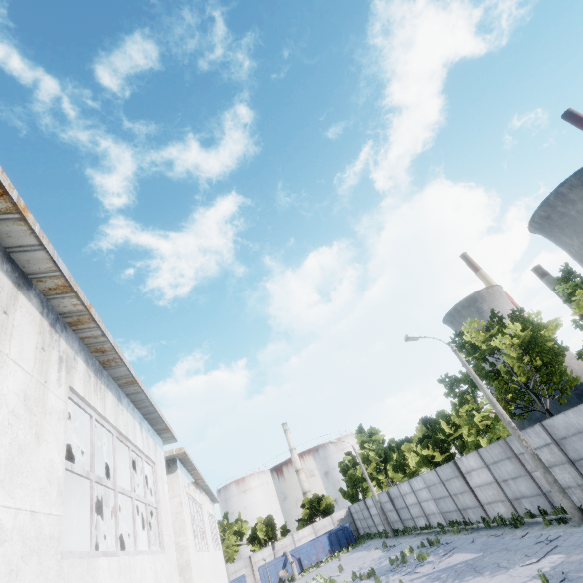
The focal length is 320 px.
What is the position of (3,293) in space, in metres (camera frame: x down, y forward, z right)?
(0.03, 3.67, -3.23)

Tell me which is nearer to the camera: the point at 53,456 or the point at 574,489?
the point at 53,456

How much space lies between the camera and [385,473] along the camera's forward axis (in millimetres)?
38225

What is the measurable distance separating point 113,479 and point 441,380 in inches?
803

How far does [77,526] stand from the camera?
9.12 metres

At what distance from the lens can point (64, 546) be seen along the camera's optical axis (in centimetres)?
885

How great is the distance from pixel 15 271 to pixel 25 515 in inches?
106

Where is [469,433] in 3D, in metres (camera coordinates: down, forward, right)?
(12.02, 26.91, 15.14)

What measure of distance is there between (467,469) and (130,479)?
74.3 ft

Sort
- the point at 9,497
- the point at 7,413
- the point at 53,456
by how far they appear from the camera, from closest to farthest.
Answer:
the point at 9,497 → the point at 7,413 → the point at 53,456

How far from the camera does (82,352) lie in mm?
5602

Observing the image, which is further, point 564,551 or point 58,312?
point 564,551

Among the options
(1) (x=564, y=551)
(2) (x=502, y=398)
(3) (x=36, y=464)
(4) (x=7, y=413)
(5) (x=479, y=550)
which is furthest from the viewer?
(2) (x=502, y=398)

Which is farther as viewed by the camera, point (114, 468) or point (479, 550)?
point (479, 550)

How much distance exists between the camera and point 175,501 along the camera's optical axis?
12.0m

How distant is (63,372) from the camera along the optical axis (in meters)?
4.72

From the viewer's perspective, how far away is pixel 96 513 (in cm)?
934

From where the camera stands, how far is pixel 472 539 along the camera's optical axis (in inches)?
723

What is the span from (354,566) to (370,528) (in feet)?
52.3

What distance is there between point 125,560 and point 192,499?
1112 cm

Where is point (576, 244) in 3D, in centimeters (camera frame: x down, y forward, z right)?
(-1178, 7728, 7081)

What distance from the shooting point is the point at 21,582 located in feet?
9.75

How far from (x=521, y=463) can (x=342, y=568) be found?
19.6 m
